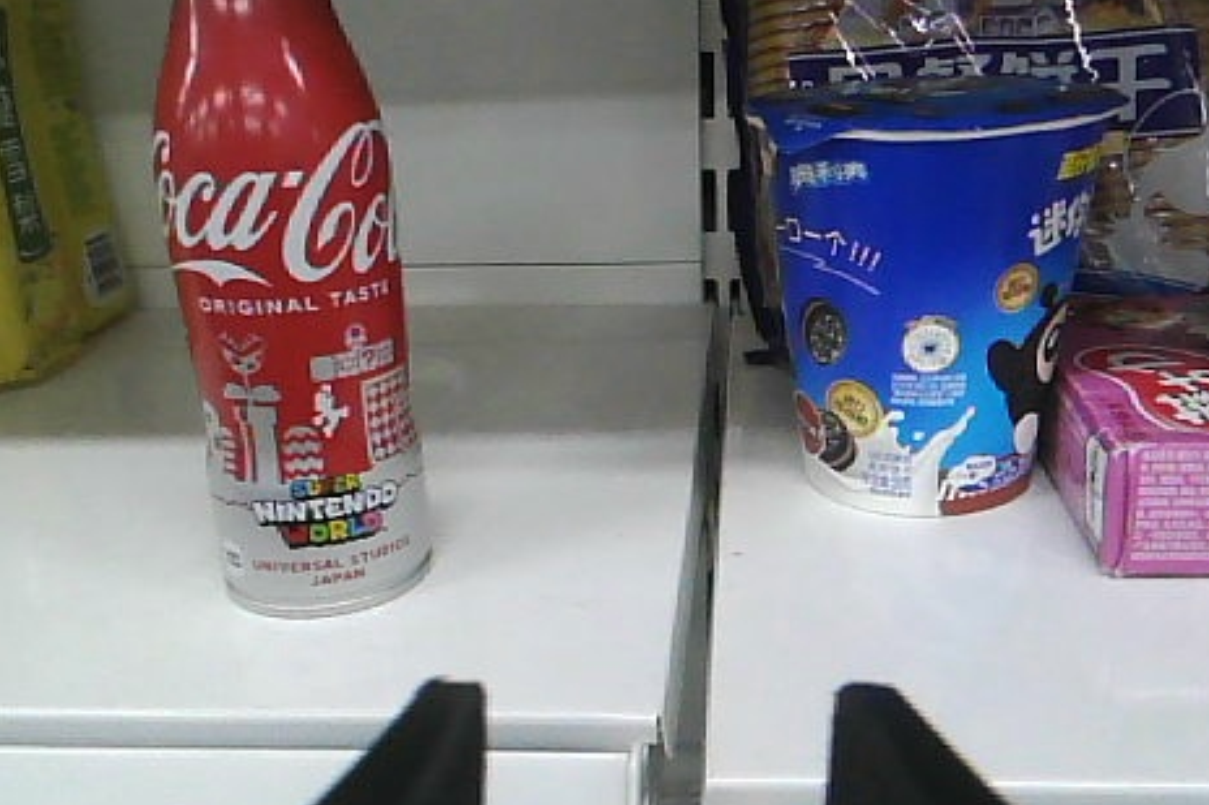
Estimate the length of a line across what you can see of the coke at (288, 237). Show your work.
True span ≈ 4.9 cm
Edge pixels: (169, 256), (393, 221)
Span in pixels = √((393 - 169)² + (256 - 221)²) = 227 px
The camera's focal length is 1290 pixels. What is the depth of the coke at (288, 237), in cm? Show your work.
Distance = focal length · true span / span in pixels = 1290 · 4.9 / 227 = 27.8 cm
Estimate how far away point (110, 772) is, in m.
0.27
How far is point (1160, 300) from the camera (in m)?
0.42
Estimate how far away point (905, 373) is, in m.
0.33
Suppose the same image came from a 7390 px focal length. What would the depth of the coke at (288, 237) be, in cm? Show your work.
Distance = focal length · true span / span in pixels = 7390 · 4.9 / 227 = 159.5 cm
